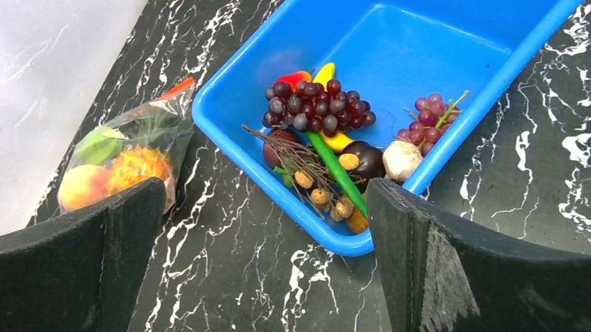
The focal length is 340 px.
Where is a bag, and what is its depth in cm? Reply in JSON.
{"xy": [132, 150], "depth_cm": 51.2}
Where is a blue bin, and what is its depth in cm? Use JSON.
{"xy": [428, 22], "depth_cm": 52.9}
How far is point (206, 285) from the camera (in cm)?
48.5
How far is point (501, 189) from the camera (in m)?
0.401
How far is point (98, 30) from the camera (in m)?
0.787
